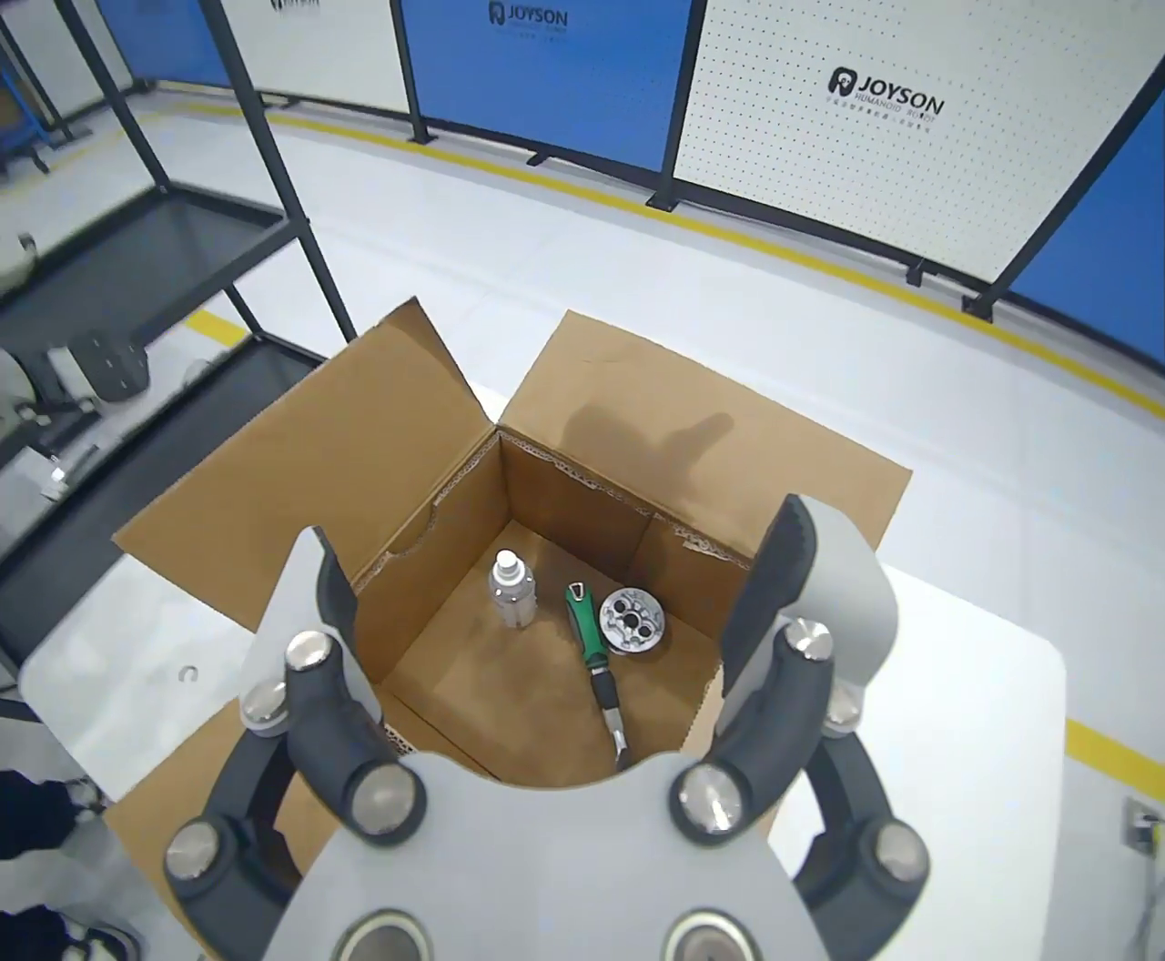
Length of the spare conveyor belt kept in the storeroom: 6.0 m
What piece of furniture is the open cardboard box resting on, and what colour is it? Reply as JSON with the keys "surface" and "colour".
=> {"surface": "table", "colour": "white"}
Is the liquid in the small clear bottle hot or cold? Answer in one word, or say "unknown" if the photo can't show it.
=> Unknown
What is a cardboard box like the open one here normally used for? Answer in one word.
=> Packaging
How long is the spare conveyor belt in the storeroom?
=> The spare conveyor belt is 6.0 m long.
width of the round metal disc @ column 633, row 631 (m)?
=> 0.058
